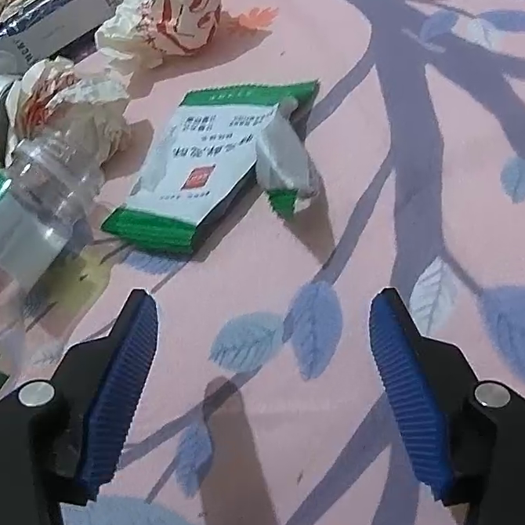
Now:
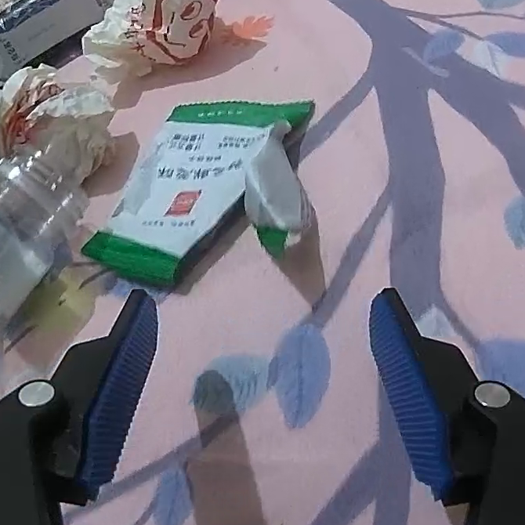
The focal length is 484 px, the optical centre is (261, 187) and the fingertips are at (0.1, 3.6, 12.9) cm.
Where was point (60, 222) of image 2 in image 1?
[79, 198]
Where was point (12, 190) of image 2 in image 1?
[34, 166]
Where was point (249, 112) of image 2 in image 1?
[257, 94]
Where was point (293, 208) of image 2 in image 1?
[302, 175]
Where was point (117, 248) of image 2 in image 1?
[135, 222]
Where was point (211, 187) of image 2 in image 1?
[224, 161]
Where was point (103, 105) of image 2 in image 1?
[119, 92]
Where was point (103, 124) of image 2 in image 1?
[118, 110]
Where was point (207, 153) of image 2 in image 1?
[219, 132]
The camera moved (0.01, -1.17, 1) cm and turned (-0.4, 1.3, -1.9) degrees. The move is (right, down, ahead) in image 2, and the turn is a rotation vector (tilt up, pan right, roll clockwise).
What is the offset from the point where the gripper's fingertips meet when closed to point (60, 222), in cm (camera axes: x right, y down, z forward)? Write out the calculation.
In image 1: (79, 198)
Lens distortion: too large to triangulate
Estimated depth ≈ 16.9 cm
Right of the camera ≈ -7.5 cm
Down from the camera ≈ 1.3 cm
Offset = (right, down, depth) − fingertips = (-7.5, 1.3, 16.9) − (0.1, 3.6, 12.9) = (-7.6, -2.3, 4.0) cm
Would the fingertips close on that exact spot? no
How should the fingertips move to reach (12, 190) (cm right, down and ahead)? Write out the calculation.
In image 1: (34, 166)
Lens distortion: too large to triangulate
Estimated depth ≈ 15.5 cm
Right of the camera ≈ -8.8 cm
Down from the camera ≈ 0.1 cm
Offset = (right, down, depth) − fingertips = (-8.8, 0.1, 15.5) − (0.1, 3.6, 12.9) = (-8.9, -3.5, 2.6) cm
Would the fingertips close on that exact spot? no
